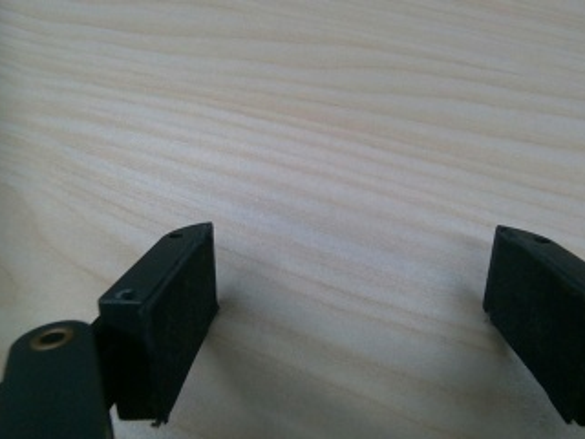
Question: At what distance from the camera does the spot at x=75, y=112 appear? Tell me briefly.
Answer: The distance from the camera to the spot at x=75, y=112 is 144mm.

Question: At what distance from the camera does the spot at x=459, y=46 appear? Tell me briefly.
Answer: The distance from the camera to the spot at x=459, y=46 is 155mm.

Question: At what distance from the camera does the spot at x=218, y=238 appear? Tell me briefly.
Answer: The distance from the camera to the spot at x=218, y=238 is 116mm.

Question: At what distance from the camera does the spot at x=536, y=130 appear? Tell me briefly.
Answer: The distance from the camera to the spot at x=536, y=130 is 131mm.

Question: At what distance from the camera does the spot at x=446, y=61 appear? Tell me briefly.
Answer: The distance from the camera to the spot at x=446, y=61 is 151mm.

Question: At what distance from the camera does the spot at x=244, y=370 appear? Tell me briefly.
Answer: The distance from the camera to the spot at x=244, y=370 is 97mm.

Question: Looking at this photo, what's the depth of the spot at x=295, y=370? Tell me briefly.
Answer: The spot at x=295, y=370 sits 96mm from the camera.

